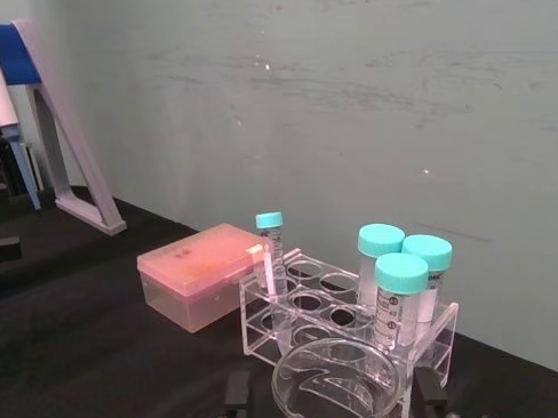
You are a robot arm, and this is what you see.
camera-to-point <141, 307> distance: 46.2 cm.
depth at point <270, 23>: 79.6 cm.
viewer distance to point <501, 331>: 67.6 cm.
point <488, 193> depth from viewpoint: 62.7 cm.
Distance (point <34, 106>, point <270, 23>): 40.5 cm.
